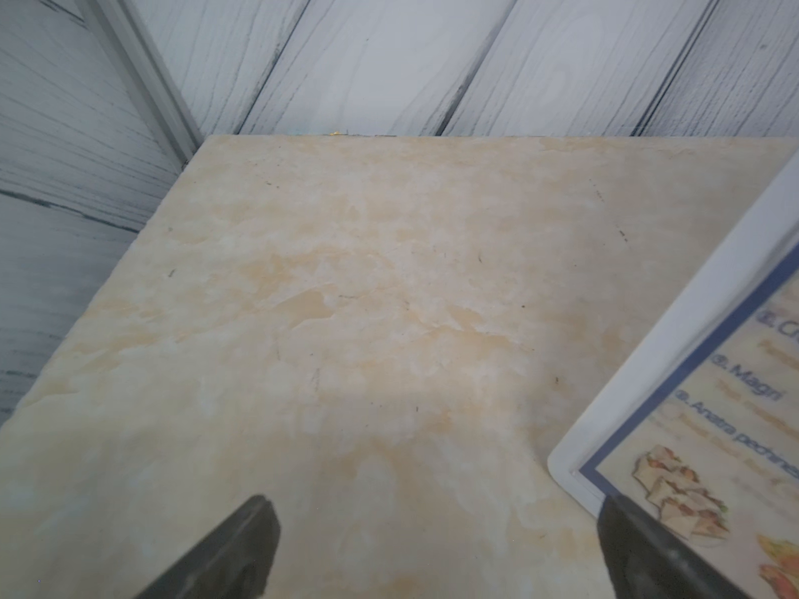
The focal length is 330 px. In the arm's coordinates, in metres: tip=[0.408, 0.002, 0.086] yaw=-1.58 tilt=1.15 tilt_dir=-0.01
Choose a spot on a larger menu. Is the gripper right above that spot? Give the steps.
Larger menu: pixel (754, 452)
Going straight down, the gripper lands at: (427, 540)
Gap right in the image ≈ 0.101 m
Gap up in the image ≈ 0.014 m
Image right, in the arm's axes = (cos(yaw), sin(yaw)) = (cos(-1.58), sin(-1.58)) = (-0.009, -1.000)
Image up, in the arm's axes = (-sin(yaw), cos(yaw)) = (1.000, -0.009)
Move = gap right · image right + gap up · image up = 0.101 · (-0.009, -1.000) + 0.014 · (1.000, -0.009) = (0.013, -0.101) m
Goal = tip + move = (0.408, 0.002) + (0.013, -0.101) = (0.421, -0.099) m
Length of the move = √(0.013² + (-0.101)²) = 0.102 m
Lined up (within 0.02 m)? 0.102 ≥ 0.02, so no
